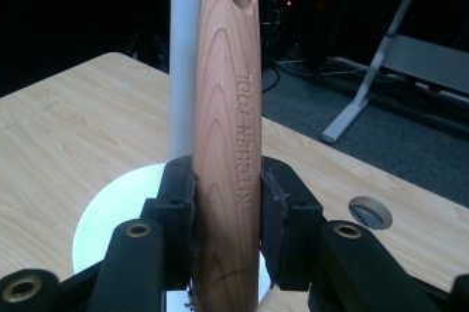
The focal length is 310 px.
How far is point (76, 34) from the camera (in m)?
1.448
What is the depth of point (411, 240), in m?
0.335
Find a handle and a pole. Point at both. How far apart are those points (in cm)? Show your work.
Handle: at (228, 154), depth ≈ 9.1 cm
Pole: at (181, 78), depth ≈ 30.1 cm
Difference in the image plane ≈ 8.8 cm
Depth difference = 30.1 − 9.1 = 21.0 cm
Straight-line distance = √(difference in the image plane² + depth difference²) = √(8.8² + 21.0²) = 22.8 cm
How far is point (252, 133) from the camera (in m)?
0.093
